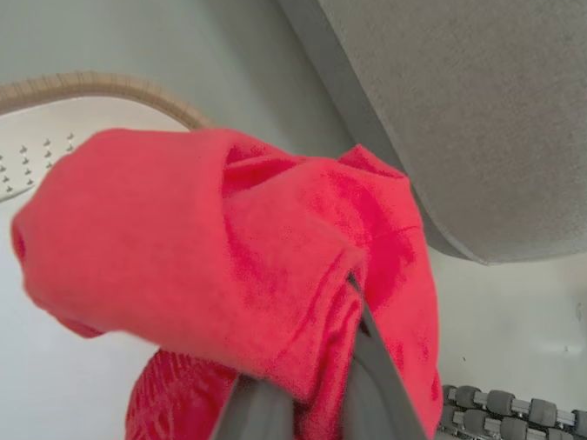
Question: What's the z-distance of point (557,426) from the camera?
1) 65.1 cm
2) 31.4 cm
Answer: 2

Question: Is point (490,187) more in the foreground than point (452,243)?
1) No
2) Yes
Answer: 2

Question: How big is the depth gap between point (535,190) and point (506,10)?
1) 16.5 cm
2) 4.2 cm
3) 8.3 cm
Answer: 2

